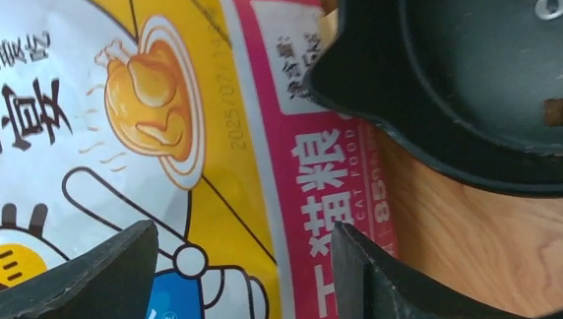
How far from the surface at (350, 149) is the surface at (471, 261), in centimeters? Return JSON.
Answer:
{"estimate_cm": 8.0}
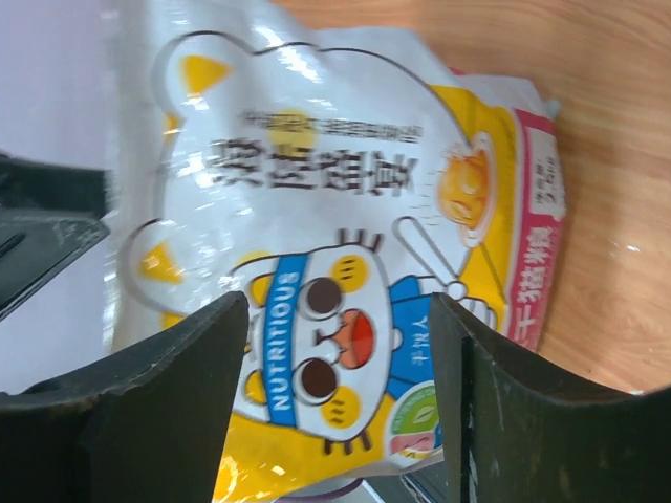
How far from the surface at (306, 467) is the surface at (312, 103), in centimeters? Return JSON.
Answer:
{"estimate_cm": 19.8}
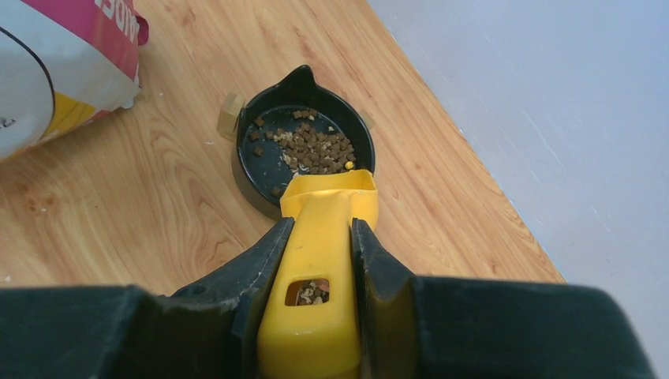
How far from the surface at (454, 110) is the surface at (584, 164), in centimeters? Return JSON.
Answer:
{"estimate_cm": 16.0}
